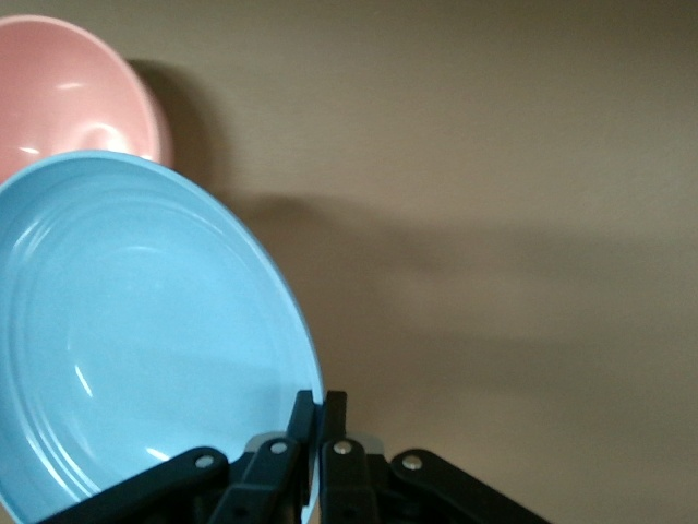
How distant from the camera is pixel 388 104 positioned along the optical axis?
27.2 cm

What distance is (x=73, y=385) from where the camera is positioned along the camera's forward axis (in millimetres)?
212

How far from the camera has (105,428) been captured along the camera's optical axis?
21.1 centimetres

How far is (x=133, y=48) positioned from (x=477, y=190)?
0.808ft

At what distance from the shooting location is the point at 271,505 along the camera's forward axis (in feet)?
0.29

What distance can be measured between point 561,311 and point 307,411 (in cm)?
21.4

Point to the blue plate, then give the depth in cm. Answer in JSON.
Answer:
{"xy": [142, 338], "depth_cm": 19.9}

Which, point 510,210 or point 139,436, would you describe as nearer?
point 139,436

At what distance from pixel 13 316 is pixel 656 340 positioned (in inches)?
15.08

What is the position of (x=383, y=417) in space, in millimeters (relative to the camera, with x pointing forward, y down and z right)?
(306, 112, 23)

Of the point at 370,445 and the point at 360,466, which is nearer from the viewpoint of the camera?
the point at 360,466

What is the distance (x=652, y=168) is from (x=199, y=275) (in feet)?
0.92

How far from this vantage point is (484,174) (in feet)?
0.90

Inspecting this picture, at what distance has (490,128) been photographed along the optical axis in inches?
10.62

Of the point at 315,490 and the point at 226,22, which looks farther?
the point at 226,22

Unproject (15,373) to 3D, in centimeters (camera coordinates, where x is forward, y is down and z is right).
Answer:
(21.0, 5.5, -16.9)

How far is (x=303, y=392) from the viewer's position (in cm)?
15.5

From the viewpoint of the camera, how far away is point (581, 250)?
0.28m
